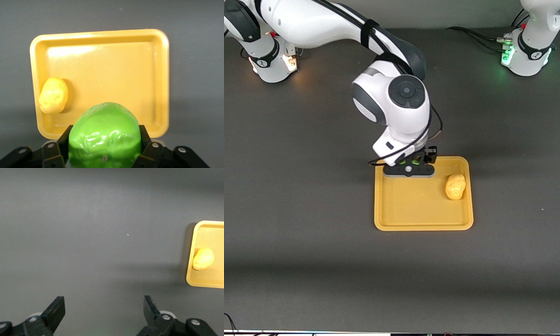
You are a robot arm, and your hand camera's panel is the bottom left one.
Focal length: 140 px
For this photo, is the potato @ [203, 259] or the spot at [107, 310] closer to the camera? The potato @ [203, 259].
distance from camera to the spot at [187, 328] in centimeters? 9.5 centimetres.
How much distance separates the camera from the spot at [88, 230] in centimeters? 56.3 centimetres.
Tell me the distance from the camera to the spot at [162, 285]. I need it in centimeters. 58.8 centimetres.
